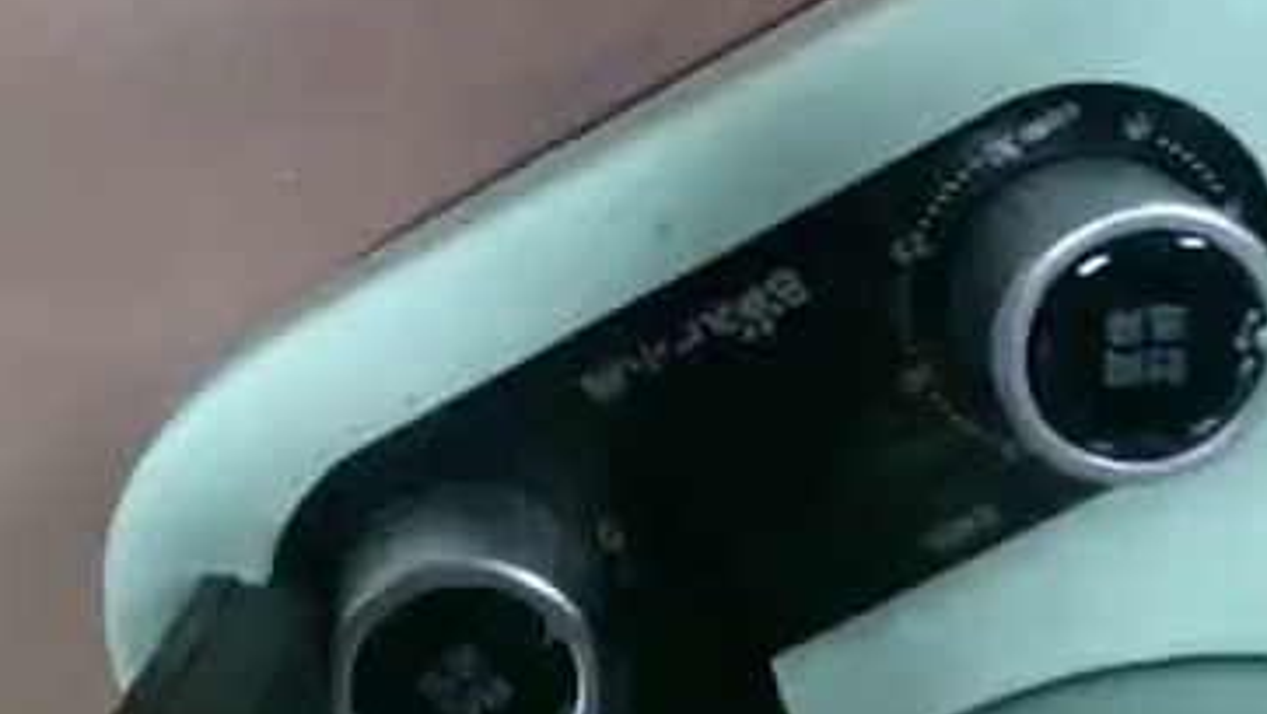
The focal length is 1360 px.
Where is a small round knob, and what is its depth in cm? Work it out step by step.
Pixel: (1118, 309)
Opposite edges: (1071, 472), (1146, 170)
Size in the image = √((1146 − 1071)² + (472 − 170)²) = 311 px
Actual size ≈ 3.4 cm
Depth = focal length × actual size / size in the image = 1360 × 3.4 / 311 = 14.9 cm
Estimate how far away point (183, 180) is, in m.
0.21
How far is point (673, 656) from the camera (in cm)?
13.1
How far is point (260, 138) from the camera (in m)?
0.21
